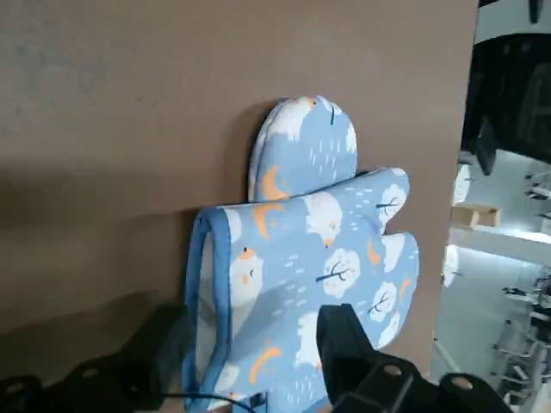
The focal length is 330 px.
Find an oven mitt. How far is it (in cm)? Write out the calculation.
Location: (305, 154)
Opposite edges: (295, 98), (304, 193)
Size in the image = √((304 - 295)² + (193 - 98)²) = 95 px
Actual size ≈ 6.4 cm
Distance = focal length × actual size / size in the image = 330 × 6.4 / 95 = 22.2 cm
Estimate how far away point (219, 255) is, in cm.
17.0
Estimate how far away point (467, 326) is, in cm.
327.2
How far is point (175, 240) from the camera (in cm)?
19.6
